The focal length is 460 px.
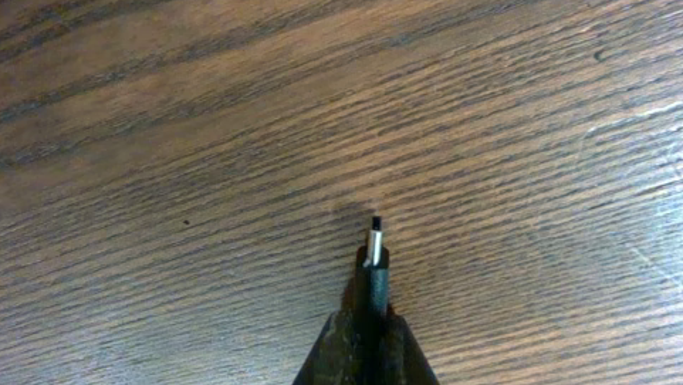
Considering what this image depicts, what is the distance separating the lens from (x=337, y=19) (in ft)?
0.272

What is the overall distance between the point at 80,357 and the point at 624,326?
12.4cm

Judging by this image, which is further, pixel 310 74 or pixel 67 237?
pixel 67 237

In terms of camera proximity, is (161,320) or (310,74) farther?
(161,320)

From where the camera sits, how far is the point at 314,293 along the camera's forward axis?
0.100 m

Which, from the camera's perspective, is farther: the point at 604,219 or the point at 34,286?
the point at 34,286

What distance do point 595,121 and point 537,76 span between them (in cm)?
1.3

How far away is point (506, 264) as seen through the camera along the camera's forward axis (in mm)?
90

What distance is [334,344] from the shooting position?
79 millimetres

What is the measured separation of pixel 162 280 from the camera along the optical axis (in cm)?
10.7

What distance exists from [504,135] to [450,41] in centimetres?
2.0

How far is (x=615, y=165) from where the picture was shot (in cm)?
8.1

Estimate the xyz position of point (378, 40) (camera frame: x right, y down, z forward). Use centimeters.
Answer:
(0.7, -2.8, 8.3)

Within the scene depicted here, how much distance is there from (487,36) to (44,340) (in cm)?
12.3

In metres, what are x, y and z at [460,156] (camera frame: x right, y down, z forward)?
(0.023, -0.007, 0.086)

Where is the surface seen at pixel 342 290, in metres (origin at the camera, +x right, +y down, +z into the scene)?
(0.001, 0.020, 0.099)

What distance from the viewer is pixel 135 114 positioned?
0.096m

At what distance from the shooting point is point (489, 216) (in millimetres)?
88

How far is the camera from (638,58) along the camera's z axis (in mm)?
75

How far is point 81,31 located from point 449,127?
7.5 cm
